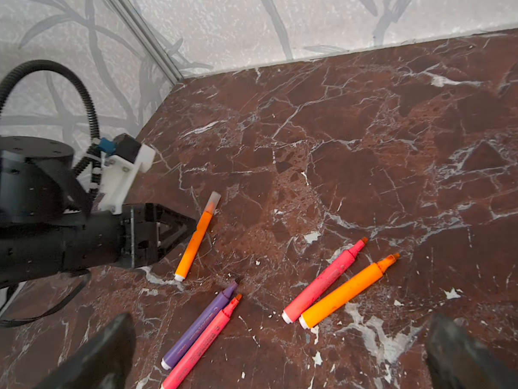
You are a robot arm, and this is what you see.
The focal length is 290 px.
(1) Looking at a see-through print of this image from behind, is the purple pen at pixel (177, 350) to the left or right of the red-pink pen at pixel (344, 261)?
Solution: Right
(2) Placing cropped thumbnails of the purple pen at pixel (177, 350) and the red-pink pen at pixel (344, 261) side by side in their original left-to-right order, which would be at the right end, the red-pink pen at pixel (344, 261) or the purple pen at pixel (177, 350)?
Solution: The red-pink pen
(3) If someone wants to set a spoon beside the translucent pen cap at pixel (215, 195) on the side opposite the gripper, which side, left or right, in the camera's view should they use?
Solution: Left
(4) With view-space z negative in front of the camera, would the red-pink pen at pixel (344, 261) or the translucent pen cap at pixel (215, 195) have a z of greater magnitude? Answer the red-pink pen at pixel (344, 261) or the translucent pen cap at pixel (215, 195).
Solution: The translucent pen cap
